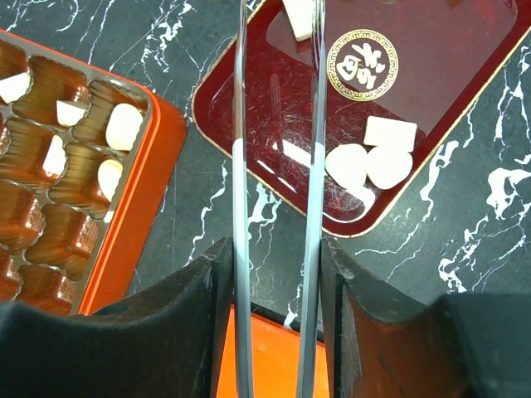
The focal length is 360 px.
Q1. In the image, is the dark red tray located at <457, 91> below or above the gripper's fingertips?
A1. above

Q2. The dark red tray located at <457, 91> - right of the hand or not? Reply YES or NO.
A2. YES

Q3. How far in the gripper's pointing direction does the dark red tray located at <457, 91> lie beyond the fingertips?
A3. 15.9 centimetres

